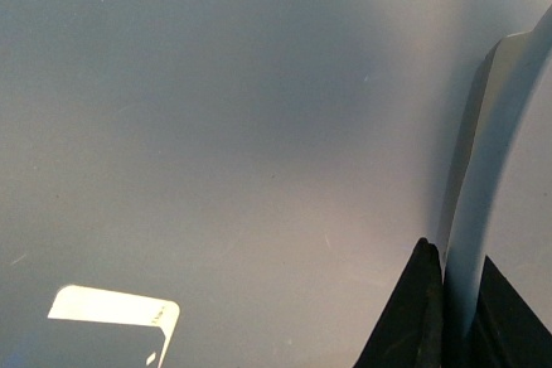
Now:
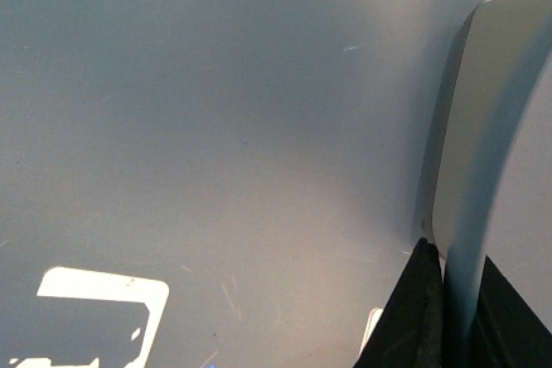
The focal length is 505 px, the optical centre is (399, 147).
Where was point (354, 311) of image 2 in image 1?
hidden
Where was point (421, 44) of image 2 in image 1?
[445, 78]
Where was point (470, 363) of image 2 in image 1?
on the gripper
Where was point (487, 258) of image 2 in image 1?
on the gripper
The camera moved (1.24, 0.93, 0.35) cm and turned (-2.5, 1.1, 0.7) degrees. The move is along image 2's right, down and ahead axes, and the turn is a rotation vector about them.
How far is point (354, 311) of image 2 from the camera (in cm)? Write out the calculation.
In image 1: hidden, so can't triangulate
Depth ~ 40.4 cm
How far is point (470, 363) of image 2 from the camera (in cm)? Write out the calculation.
In image 1: it moves with the camera, so can't triangulate
Depth ~ 7.9 cm
